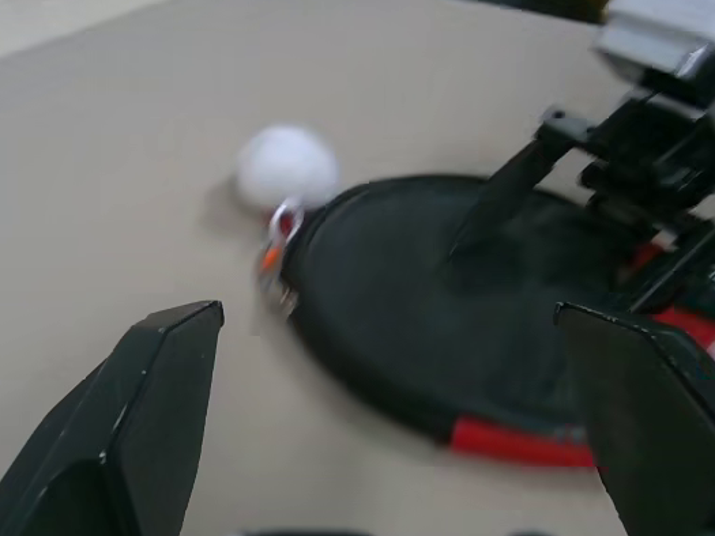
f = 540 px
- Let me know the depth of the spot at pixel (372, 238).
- 266 mm
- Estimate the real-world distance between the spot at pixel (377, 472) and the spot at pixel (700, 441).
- 132 mm
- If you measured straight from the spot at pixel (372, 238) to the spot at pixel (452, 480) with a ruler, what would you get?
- 124 mm
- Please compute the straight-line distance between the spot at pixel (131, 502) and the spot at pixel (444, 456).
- 145 mm
